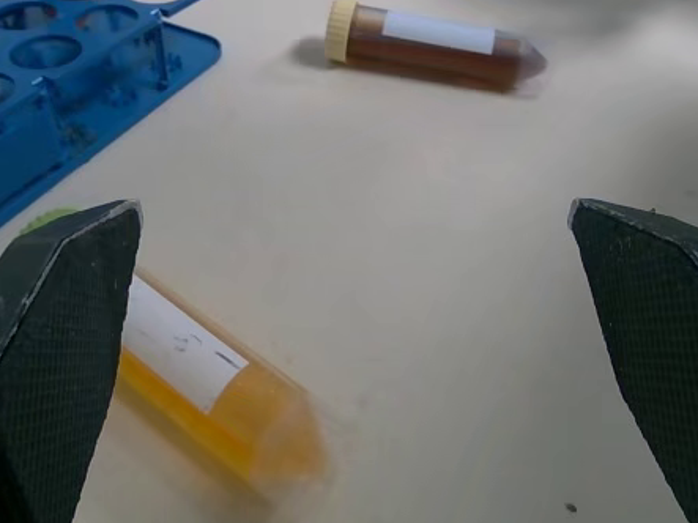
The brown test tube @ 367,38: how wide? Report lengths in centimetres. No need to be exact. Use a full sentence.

The width of the brown test tube @ 367,38 is 3 centimetres.

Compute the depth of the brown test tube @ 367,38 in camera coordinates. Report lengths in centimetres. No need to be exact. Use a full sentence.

The brown test tube @ 367,38 lies at roughly 32 centimetres from the camera.

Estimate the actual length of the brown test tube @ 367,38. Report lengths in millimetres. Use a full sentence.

The physical length of the brown test tube @ 367,38 comes to roughly 112 millimetres.

